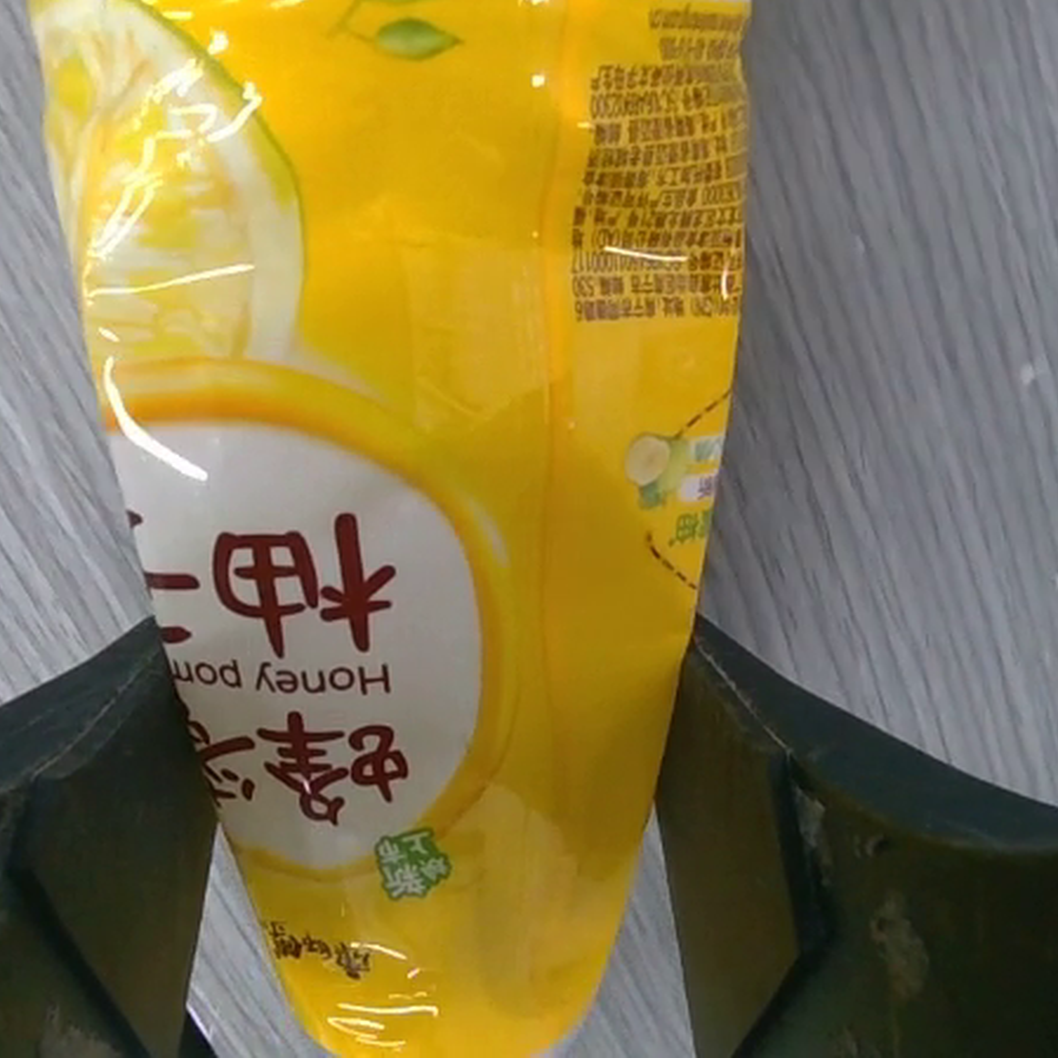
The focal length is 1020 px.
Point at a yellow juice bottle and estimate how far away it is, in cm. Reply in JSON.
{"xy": [394, 126], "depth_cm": 8.8}
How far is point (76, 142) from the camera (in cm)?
9.1
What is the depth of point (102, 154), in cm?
8.9
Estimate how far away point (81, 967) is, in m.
0.086
